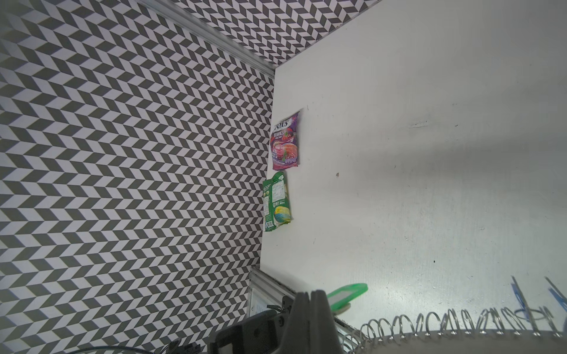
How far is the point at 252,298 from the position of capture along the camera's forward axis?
27.19 inches

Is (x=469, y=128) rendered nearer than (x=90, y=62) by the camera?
Yes

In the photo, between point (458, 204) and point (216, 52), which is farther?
point (216, 52)

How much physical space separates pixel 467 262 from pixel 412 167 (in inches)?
6.35

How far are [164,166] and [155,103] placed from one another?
0.505ft

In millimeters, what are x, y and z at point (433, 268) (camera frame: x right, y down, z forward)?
(223, 128, 332)

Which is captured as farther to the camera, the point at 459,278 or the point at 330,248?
the point at 330,248

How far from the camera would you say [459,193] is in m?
0.313

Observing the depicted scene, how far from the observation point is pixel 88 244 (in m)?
0.438

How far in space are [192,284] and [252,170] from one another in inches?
14.89

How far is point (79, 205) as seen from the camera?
0.427 m

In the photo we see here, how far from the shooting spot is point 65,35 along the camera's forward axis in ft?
1.337

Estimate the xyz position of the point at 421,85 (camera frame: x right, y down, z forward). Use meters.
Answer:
(0.222, -0.172, 0.362)

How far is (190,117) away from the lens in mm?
572

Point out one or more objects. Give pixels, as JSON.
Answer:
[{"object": "green tag", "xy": [346, 294]}]

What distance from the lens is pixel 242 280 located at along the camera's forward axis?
0.703 metres

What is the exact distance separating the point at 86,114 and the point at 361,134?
1.981 ft

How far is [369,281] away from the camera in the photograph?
406 mm
